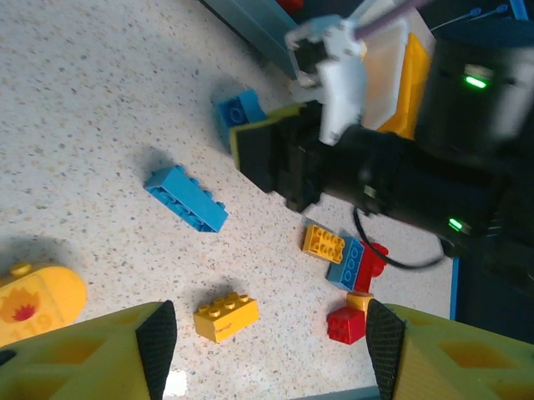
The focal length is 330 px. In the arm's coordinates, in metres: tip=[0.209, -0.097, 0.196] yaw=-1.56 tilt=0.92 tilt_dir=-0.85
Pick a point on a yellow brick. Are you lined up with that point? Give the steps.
Yellow brick: pixel (221, 318)
Spot straight below the gripper: (86, 260)
Offset right in the image ≈ 0.095 m
Offset up in the image ≈ -0.052 m
Image right, in the arm's axes = (cos(yaw), sin(yaw)) = (cos(-1.56), sin(-1.56)) = (0.011, -1.000)
Image up, in the arm's axes = (-sin(yaw), cos(yaw)) = (1.000, 0.011)
Move = offset right * image right + offset up * image up = 0.095 * (0.011, -1.000) + (-0.052) * (1.000, 0.011) = (-0.051, -0.096) m
Goal = tip + move = (0.209, -0.097) + (-0.051, -0.096) = (0.158, -0.193) m
Length of the move = sqrt((-0.051)^2 + (-0.096)^2) = 0.109 m
Lined up (within 0.02 m)? 0.109 >= 0.02, so no
